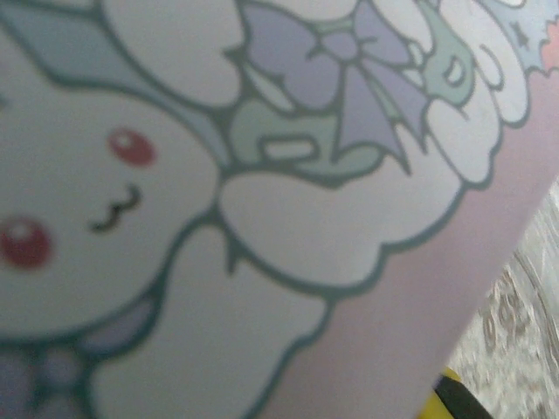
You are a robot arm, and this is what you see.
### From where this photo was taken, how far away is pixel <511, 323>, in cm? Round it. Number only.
18

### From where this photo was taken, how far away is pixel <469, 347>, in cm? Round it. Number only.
15

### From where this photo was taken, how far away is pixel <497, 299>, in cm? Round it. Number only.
17

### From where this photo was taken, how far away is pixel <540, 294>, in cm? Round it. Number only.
20

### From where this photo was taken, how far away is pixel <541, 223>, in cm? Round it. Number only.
23

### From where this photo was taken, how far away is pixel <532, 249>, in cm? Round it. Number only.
21

